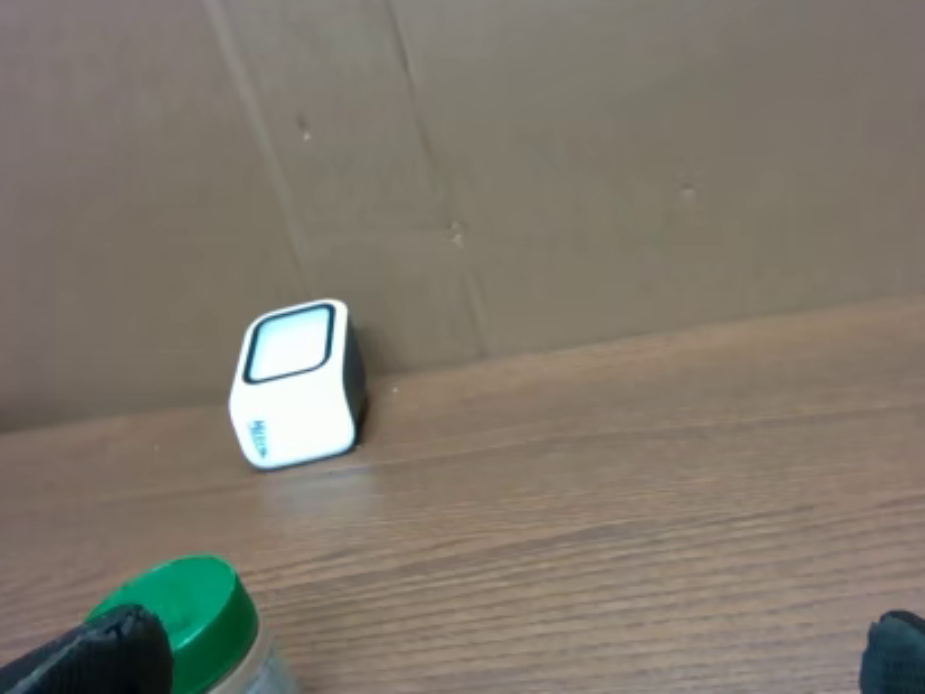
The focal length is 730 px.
What side-to-side motion aligns the claw with the green cap near column 191, row 592? Give it in inches. -> 5.3 inches left.
how far till the fingertips are even with the green cap near column 191, row 592
Give it in inches. -> About 6.2 inches.
